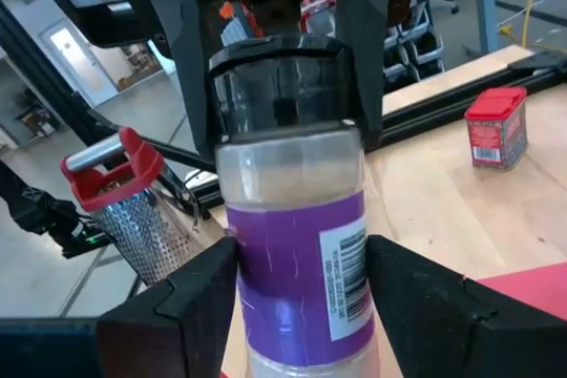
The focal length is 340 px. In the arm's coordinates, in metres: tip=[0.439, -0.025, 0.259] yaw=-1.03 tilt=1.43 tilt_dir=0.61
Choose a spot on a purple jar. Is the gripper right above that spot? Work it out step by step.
Purple jar: at (291, 252)
Where the gripper would land: (299, 248)
Offset right in the image ≈ 0.002 m
Offset up in the image ≈ -0.015 m
Image right, in the arm's axes = (cos(yaw), sin(yaw)) = (cos(-1.03), sin(-1.03)) = (0.515, -0.857)
Image up, in the arm's axes = (-sin(yaw), cos(yaw)) = (0.857, 0.515)
Move = offset right · image right + offset up · image up = 0.002 · (0.515, -0.857) + (-0.015) · (0.857, 0.515) = (-0.012, -0.009) m
New position = tip + move = (0.439, -0.025) + (-0.012, -0.009) = (0.427, -0.034) m
Length of the move = √((-0.012)² + (-0.009)²) = 0.015 m
Lined up (within 0.02 m)? 0.015 < 0.02, so yes
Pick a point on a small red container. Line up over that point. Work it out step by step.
Small red container: at (498, 125)
Where the gripper would land: (299, 248)
Offset right in the image ≈ 0.204 m
Offset up in the image ≈ 0.288 m
Image right, in the arm's axes = (cos(yaw), sin(yaw)) = (cos(-1.03), sin(-1.03)) = (0.515, -0.857)
Image up, in the arm's axes = (-sin(yaw), cos(yaw)) = (0.857, 0.515)
Move = offset right · image right + offset up · image up = 0.204 · (0.515, -0.857) + 0.288 · (0.857, 0.515) = (0.352, -0.027) m
New position = tip + move = (0.439, -0.025) + (0.352, -0.027) = (0.791, -0.052) m
Length of the move = √(0.352² + (-0.027)²) = 0.353 m
Lined up already (within 0.02 m)? 0.353 ≥ 0.02, so no
